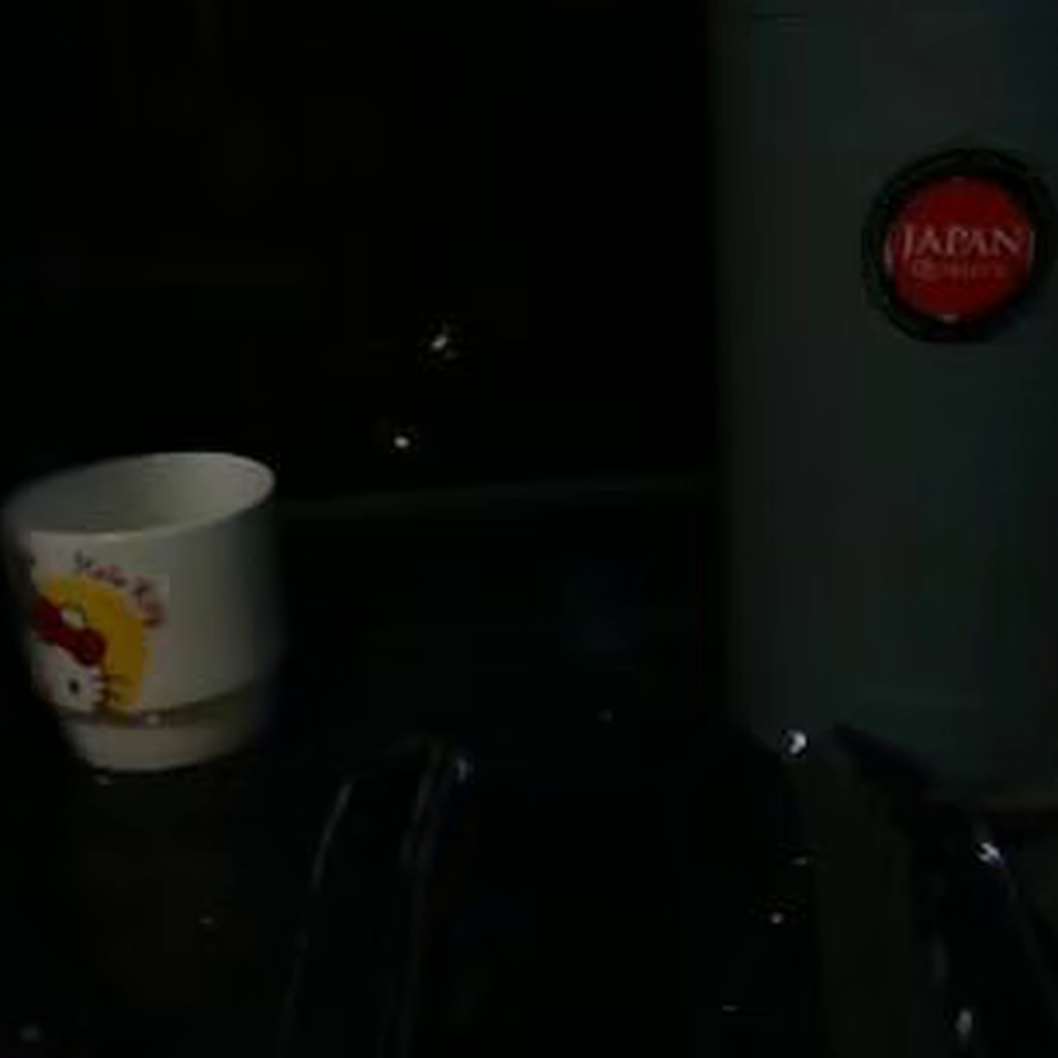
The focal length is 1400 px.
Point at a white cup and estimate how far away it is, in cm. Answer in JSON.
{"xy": [140, 558], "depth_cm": 40.8}
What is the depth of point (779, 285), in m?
0.376
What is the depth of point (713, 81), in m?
0.385
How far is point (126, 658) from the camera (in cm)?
41.9
